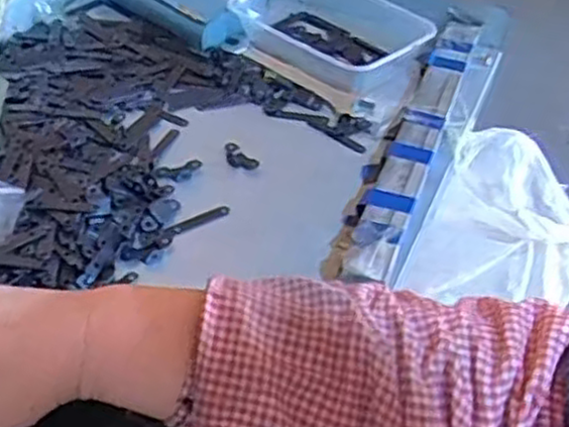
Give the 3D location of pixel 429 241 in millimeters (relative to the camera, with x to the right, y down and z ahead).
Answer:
(224, 45, 1213)

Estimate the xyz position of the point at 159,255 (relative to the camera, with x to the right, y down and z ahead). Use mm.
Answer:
(-82, 28, 485)

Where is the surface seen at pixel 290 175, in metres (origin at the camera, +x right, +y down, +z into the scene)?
(0.003, -0.028, 0.563)

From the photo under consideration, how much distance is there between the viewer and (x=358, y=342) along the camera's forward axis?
0.353 m

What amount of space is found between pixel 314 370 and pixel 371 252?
14.0 centimetres

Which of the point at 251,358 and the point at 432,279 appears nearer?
the point at 251,358

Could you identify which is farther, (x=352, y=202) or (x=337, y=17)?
(x=337, y=17)

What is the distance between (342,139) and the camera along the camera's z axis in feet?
1.950

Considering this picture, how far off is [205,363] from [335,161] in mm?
271

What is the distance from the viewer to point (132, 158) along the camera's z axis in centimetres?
54.4

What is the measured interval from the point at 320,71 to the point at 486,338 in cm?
32.8

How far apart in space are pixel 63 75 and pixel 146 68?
2.82 inches

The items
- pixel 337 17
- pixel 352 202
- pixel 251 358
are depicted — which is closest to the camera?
pixel 251 358

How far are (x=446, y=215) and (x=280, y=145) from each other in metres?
0.651

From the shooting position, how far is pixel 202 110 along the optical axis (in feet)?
2.001

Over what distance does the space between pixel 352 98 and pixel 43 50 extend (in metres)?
0.271

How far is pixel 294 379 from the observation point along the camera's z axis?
346 mm

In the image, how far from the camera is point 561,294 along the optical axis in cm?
138.2

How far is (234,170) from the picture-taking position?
557 mm

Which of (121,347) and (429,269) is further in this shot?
(429,269)

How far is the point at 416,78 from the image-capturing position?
2.149 ft

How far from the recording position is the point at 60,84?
60.8 cm

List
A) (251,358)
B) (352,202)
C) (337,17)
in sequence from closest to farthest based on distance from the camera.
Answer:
(251,358) → (352,202) → (337,17)
